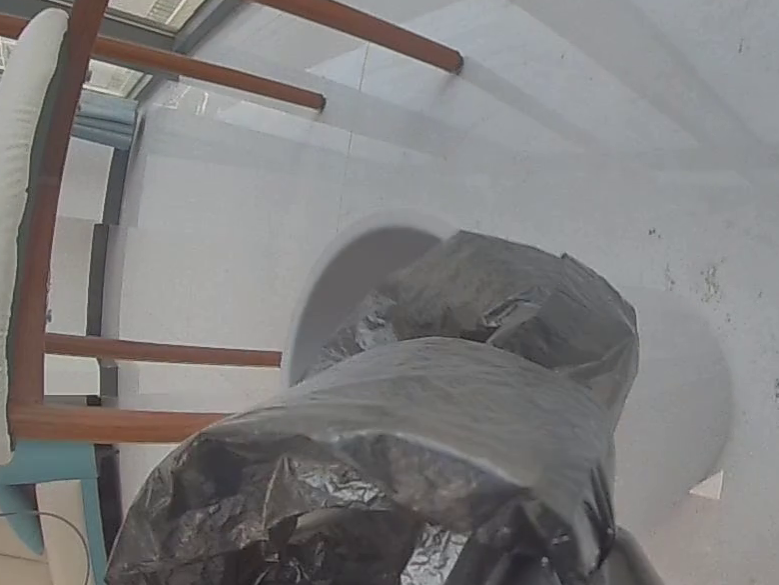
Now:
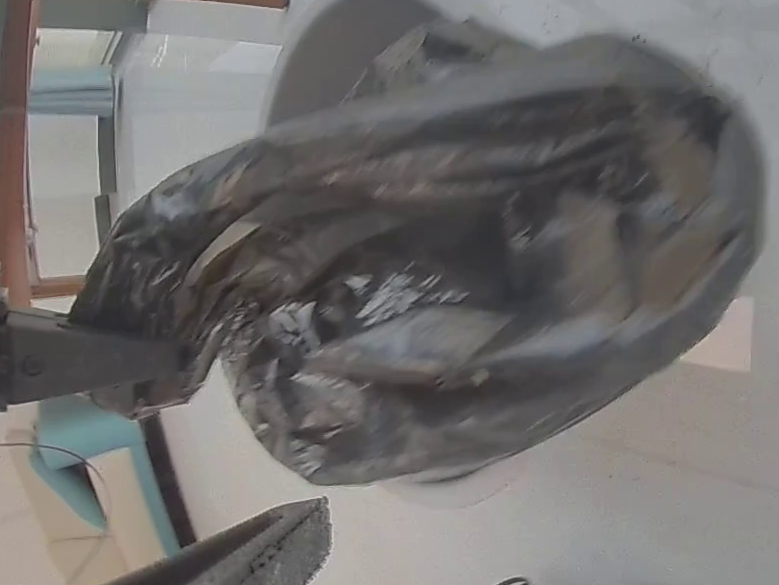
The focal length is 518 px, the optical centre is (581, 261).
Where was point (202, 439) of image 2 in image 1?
hidden
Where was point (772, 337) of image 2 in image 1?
[741, 528]
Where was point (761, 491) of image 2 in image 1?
out of view
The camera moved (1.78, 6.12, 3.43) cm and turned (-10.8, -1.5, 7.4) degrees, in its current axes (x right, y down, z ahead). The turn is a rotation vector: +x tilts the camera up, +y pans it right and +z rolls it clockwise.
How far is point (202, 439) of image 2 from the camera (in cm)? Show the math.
Match in image 1: hidden, so can't triangulate
Estimated depth: about 150.9 cm
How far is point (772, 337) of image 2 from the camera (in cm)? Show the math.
Match in image 1: (741, 528)
Lens distortion: too large to triangulate
Estimated depth: about 35.1 cm
